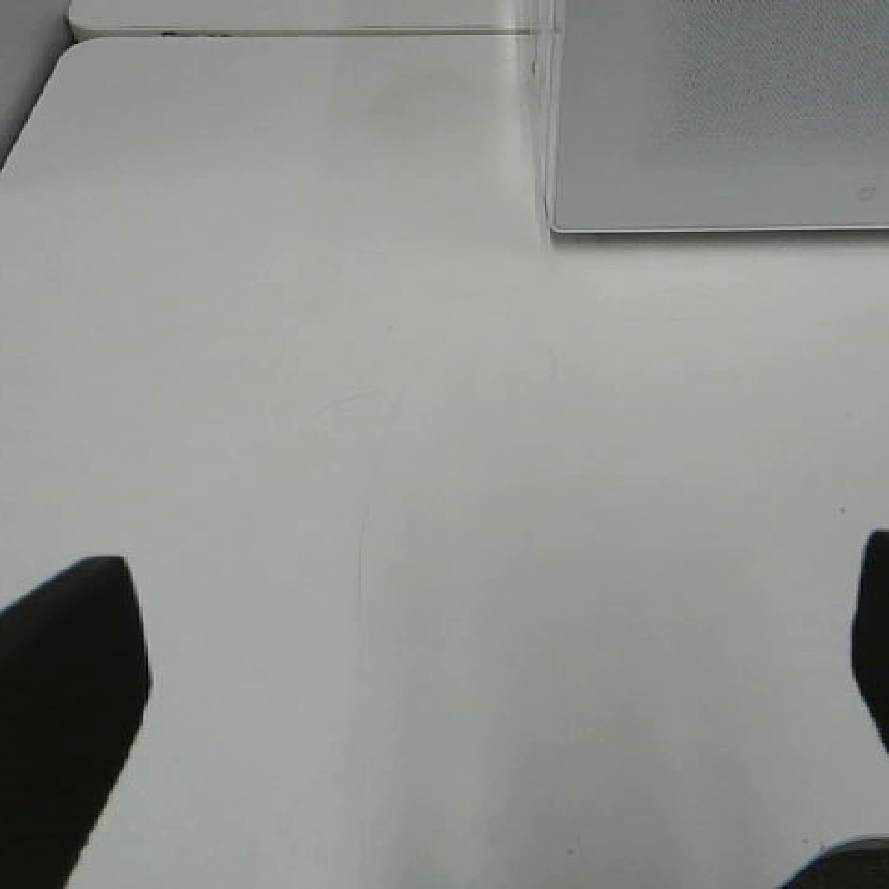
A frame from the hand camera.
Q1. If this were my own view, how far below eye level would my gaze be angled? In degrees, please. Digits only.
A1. 52

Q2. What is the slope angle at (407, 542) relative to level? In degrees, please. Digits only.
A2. 0

